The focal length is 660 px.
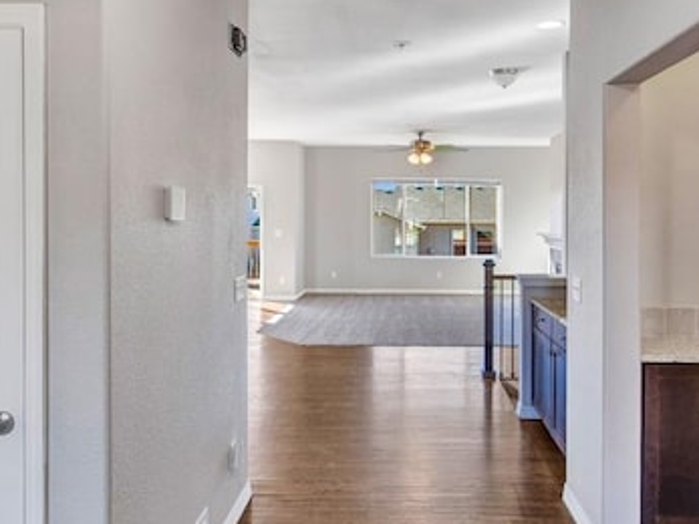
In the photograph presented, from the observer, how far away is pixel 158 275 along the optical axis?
86.0 inches

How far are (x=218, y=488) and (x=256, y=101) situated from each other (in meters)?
5.14

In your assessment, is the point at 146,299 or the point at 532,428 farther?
the point at 532,428

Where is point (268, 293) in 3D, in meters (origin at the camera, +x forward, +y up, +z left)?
(12.03, -0.57, 1.47)

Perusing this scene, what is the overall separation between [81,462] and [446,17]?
10.5 feet

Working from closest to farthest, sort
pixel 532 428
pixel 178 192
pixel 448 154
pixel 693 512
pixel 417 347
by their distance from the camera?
pixel 178 192, pixel 693 512, pixel 532 428, pixel 417 347, pixel 448 154

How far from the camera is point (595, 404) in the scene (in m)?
2.93

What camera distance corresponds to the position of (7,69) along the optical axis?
5.84 feet

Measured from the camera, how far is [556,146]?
11101 millimetres

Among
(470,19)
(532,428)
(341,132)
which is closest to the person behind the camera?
(470,19)

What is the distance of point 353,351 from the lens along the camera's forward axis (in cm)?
747

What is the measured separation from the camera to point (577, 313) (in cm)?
325

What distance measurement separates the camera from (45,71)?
70.1 inches

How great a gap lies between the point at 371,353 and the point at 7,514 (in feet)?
18.7

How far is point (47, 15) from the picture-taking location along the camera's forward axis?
1.78 meters

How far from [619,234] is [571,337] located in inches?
30.7

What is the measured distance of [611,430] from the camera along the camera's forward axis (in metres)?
2.81

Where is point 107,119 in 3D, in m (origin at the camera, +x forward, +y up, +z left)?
(1.80, 0.38, 0.66)

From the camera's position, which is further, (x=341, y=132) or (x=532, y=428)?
(x=341, y=132)

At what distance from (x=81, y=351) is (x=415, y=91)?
17.6ft

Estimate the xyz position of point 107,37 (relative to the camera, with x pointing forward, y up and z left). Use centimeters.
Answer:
(180, 61, 65)

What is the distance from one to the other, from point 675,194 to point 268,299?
9.37 meters

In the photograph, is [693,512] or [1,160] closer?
[1,160]
